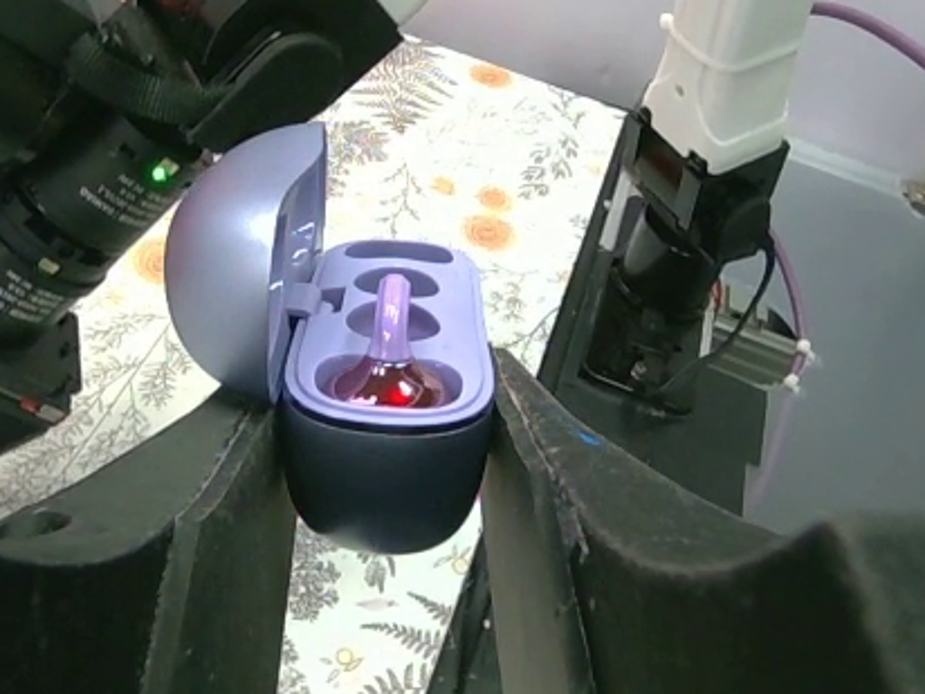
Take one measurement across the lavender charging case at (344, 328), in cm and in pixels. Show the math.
Actual size ≈ 5.5 cm
Endpoints: (227, 156), (470, 512)
Size in pixels = √((470 − 227)² + (512 − 156)²) = 431 px
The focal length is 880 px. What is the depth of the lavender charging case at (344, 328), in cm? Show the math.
Depth = focal length × actual size ÷ size in pixels = 880 × 5.5 ÷ 431 = 11.2 cm
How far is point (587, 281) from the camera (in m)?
0.601
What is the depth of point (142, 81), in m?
0.278
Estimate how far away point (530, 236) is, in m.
0.626
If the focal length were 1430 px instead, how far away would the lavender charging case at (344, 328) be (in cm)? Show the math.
Depth = focal length × actual size ÷ size in pixels = 1430 × 5.5 ÷ 431 = 18.2 cm
